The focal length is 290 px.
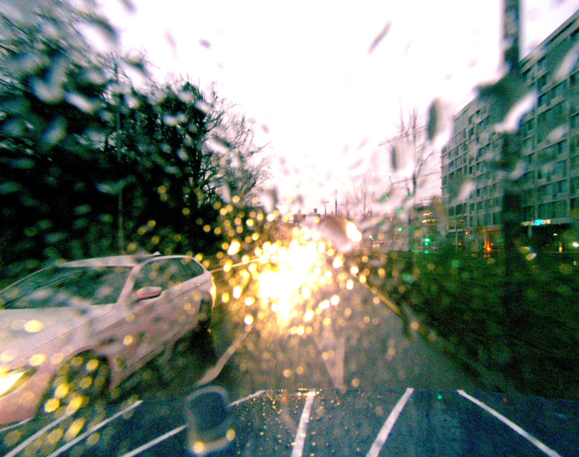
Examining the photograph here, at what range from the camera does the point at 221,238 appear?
28955 millimetres

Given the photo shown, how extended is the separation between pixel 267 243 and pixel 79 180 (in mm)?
48759

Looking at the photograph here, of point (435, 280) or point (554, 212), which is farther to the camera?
point (554, 212)

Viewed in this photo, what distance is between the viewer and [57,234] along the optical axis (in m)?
10.5

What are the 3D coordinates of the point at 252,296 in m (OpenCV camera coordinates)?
(-1.22, 2.29, 9.74)

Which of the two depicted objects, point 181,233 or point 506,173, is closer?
point 181,233

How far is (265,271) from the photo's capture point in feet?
59.9

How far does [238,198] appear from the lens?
31520mm

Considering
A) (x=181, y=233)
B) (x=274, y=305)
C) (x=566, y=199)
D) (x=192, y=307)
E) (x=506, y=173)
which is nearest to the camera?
(x=192, y=307)

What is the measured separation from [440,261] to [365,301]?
48.6 feet

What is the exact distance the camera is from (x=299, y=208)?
55.2m

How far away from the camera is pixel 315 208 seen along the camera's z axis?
5455 centimetres

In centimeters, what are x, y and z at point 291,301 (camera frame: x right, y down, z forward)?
(7, 215, 836)

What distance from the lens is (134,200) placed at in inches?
618

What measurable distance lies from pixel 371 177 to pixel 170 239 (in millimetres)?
13301

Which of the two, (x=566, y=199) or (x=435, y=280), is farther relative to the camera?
(x=566, y=199)

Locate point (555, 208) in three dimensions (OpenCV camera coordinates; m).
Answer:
(39.33, -2.97, 39.88)

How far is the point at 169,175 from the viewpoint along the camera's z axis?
15932mm

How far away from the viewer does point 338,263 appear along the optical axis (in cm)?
2205

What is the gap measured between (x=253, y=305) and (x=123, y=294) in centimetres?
363

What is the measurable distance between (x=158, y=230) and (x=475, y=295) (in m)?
14.6

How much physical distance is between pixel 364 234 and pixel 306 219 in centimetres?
3557

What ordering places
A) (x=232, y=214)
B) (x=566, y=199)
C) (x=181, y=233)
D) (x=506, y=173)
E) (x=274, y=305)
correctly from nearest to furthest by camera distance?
(x=274, y=305), (x=181, y=233), (x=232, y=214), (x=566, y=199), (x=506, y=173)
